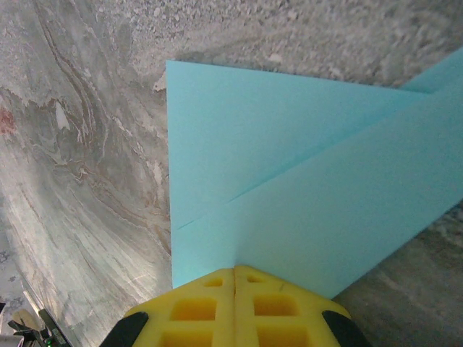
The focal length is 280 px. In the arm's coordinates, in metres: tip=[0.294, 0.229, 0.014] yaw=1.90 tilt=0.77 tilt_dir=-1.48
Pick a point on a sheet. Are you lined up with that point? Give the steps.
Sheet: pixel (289, 181)
Where the gripper would land, going straight down: (239, 278)
Offset right in the image ~ 0.018 m
Offset up in the image ~ 0.038 m
Image right, in the arm's axes = (cos(yaw), sin(yaw)) = (cos(1.90), sin(1.90)) = (-0.323, 0.946)
Image up, in the arm's axes = (-sin(yaw), cos(yaw)) = (-0.946, -0.323)
Move = offset right * image right + offset up * image up = 0.018 * (-0.323, 0.946) + 0.038 * (-0.946, -0.323) = (-0.042, 0.005) m
Target = tip + move = (0.294, 0.229) + (-0.042, 0.005) = (0.252, 0.234) m
Distance to move = sqrt((-0.042)**2 + 0.005**2) = 0.042 m
Lined up (within 0.02 m)? 0.042 >= 0.02, so no
